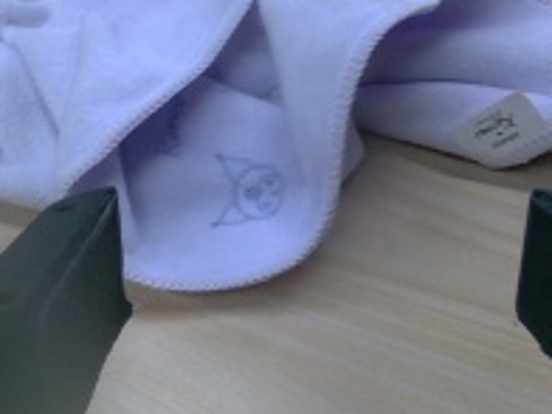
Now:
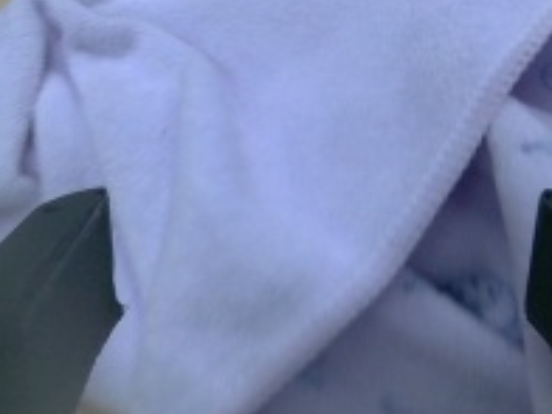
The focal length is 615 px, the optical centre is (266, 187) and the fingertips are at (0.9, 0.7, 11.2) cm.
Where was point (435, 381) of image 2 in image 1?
[246, 135]
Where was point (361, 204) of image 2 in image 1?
[196, 42]
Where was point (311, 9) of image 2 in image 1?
out of view
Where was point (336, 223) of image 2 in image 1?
[183, 53]
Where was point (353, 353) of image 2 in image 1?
[195, 132]
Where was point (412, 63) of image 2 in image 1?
out of view
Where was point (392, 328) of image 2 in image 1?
[217, 111]
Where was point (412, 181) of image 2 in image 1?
[217, 25]
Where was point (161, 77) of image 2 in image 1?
[68, 26]
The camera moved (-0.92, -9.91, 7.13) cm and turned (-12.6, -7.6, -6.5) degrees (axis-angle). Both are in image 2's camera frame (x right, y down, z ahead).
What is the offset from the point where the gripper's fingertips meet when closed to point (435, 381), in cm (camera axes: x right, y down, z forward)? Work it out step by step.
In image 1: (246, 135)
Lens distortion: small
With the camera's turn undone = (246, 135) rotated by (12.6, 7.6, 6.5) degrees = (343, -4)
Disparity in y = -4 - 381 = -385 px
Pixels from centre = -4 - 187 = -191 px
Depth = (focal length * move down - pixels from centre * move ahead) / disparity = (615 * (-9.91) - (-191) * 7.13) / (-385) = (-6094.65 - (-1361.83)) / (-385) = -4732.82 / (-385) = 12.3 cm
Right of the camera = (x - centre x) * depth / focal length = (435 - 266) * 12.3 / 615 = 3.4 cm
Down from the camera = (y - centre y) * depth / focal length = (381 - 187) * 12.3 / 615 = 3.9 cm
From the fingertips = (right, down, depth) - fingertips = (3.4, 3.9, 12.3) - (0.9, 0.7, 11.2) = (2.5, 3.2, 1.1) cm
Would the fingertips close on that exact spot? no
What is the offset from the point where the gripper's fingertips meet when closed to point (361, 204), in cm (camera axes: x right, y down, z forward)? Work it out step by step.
In image 1: (196, 42)
Lens distortion: small
With the camera's turn undone = (196, 42) rotated by (12.6, 7.6, 6.5) degrees = (302, -113)
Disparity in y = -113 - 204 = -317 px
Pixels from centre = -113 - 187 = -300 px
Depth = (focal length * move down - pixels from centre * move ahead) / disparity = (615 * (-9.91) - (-300) * 7.13) / (-317) = (-6094.65 - (-2139)) / (-317) = -3955.65 / (-317) = 12.5 cm
Right of the camera = (x - centre x) * depth / focal length = (361 - 266) * 12.5 / 615 = 1.9 cm
Down from the camera = (y - centre y) * depth / focal length = (204 - 187) * 12.5 / 615 = 0.3 cm
From the fingertips = (right, down, depth) - fingertips = (1.9, 0.3, 12.5) - (0.9, 0.7, 11.2) = (1.0, -0.4, 1.3) cm
Would the fingertips close on that exact spot? maybe
